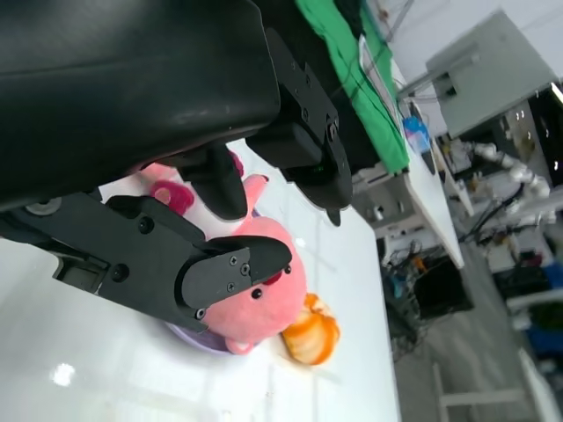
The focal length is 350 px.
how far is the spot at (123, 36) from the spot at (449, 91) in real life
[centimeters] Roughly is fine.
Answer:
About 165 centimeters
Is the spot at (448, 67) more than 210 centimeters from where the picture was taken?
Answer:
No
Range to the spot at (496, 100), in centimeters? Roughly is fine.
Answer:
About 130 centimeters
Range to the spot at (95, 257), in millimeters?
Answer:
About 80 millimeters
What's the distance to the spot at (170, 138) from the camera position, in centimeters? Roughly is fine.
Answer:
About 7 centimeters
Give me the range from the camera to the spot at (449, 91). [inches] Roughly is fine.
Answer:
About 58 inches
